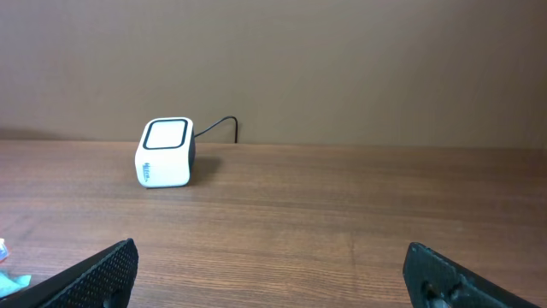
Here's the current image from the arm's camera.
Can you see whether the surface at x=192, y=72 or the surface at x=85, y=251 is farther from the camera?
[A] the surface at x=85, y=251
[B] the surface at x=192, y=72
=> [B]
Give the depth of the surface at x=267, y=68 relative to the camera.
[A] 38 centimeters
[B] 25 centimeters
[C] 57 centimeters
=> [C]
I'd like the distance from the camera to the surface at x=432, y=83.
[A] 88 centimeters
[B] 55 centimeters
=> [B]
